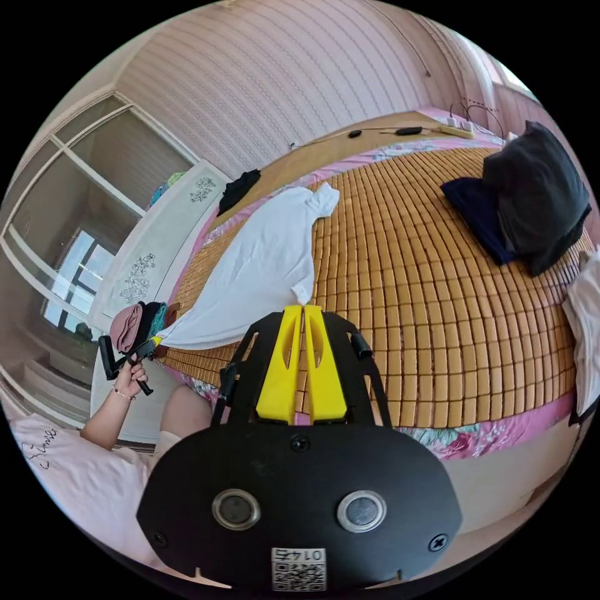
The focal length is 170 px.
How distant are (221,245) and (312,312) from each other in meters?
0.96

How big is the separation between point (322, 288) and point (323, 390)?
321 mm

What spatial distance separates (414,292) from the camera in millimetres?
265

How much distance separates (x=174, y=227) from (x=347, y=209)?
140.4 cm

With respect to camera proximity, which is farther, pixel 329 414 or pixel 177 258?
pixel 177 258

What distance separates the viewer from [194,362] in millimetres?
531

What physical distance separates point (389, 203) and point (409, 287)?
262 millimetres

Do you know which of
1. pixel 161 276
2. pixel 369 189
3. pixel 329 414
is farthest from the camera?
pixel 161 276

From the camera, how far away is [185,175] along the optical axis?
46.65 inches

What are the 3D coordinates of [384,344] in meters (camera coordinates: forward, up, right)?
(0.260, -0.061, 0.133)

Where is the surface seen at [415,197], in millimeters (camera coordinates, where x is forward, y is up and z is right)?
(343, 282, 295)

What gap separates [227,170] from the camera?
145.0 cm

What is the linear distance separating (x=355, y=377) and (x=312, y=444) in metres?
0.03

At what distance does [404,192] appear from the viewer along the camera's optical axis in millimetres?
368

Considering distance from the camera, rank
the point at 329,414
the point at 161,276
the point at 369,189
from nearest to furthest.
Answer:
the point at 329,414 → the point at 369,189 → the point at 161,276

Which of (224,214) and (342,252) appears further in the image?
(224,214)

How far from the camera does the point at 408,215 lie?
33.5 centimetres

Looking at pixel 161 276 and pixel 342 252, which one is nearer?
pixel 342 252

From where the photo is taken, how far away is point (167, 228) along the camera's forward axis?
1083 mm

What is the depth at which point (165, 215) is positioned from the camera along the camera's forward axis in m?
1.07

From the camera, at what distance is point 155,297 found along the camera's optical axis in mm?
1009

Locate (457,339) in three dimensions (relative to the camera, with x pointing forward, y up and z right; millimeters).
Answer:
(197, -49, 234)

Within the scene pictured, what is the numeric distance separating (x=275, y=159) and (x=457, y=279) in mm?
1855
